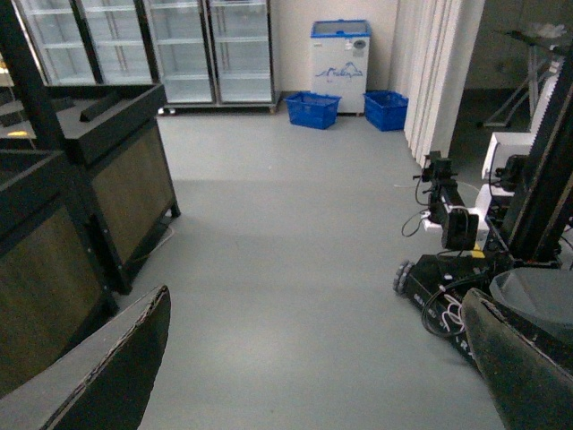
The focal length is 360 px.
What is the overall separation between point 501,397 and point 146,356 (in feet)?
0.28

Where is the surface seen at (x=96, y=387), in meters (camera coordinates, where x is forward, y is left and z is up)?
(0.068, 0.037, -0.032)

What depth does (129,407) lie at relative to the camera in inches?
3.14

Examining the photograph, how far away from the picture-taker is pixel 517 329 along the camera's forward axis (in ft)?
0.26

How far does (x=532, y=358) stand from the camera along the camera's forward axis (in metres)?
0.08

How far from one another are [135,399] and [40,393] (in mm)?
24

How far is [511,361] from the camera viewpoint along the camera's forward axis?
0.267 feet

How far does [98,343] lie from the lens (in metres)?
0.07

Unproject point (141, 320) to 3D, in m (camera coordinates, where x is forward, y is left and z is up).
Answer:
(0.083, 0.034, -0.024)

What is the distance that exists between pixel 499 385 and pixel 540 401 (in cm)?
1.2

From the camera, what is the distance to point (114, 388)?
7.3 cm

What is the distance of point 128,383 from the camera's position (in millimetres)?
79

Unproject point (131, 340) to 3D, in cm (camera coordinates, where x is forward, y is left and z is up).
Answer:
(7.8, 3.4, -2.7)

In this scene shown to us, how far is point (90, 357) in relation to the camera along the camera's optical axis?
0.07 metres

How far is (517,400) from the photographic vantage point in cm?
8.0
